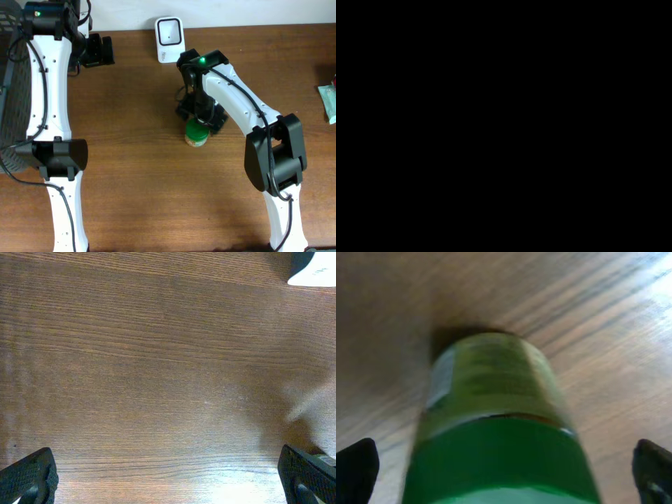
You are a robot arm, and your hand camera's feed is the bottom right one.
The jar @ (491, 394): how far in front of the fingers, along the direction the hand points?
It's 0.2in.
